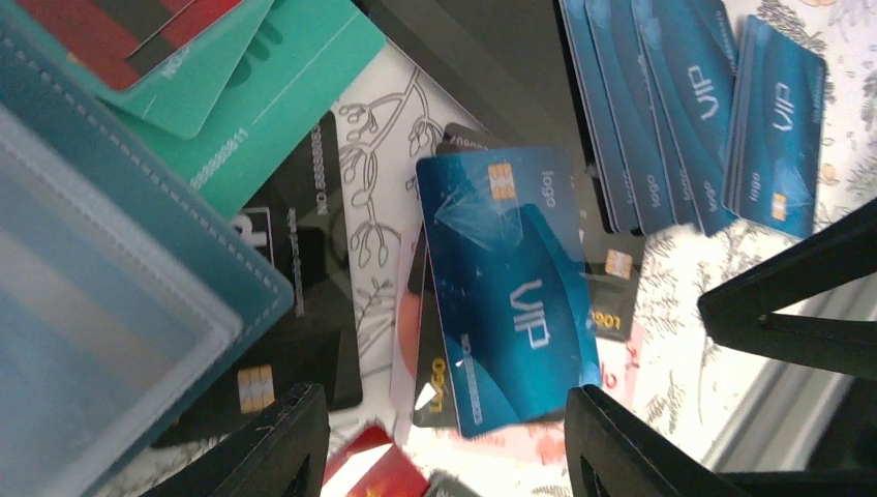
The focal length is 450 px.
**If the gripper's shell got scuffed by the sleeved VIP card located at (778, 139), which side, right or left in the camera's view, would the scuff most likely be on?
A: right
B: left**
A: right

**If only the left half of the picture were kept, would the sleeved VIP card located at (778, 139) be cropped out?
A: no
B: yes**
B: yes

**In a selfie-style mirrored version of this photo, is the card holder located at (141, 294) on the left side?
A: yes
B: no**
B: no

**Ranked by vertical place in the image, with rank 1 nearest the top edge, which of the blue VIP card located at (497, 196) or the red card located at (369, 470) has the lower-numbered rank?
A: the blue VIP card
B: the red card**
A: the blue VIP card

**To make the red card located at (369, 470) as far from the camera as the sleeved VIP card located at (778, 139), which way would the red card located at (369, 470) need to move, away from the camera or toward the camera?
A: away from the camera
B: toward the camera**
A: away from the camera

